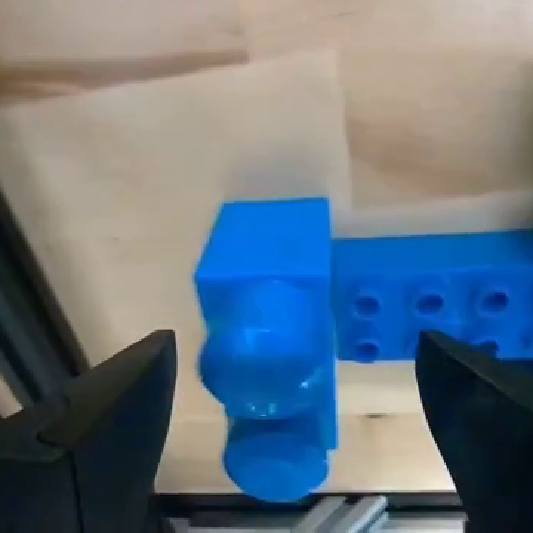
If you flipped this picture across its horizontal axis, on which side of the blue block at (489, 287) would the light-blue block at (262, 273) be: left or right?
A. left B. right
A
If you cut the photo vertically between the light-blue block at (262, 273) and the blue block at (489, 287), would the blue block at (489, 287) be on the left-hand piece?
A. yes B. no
B
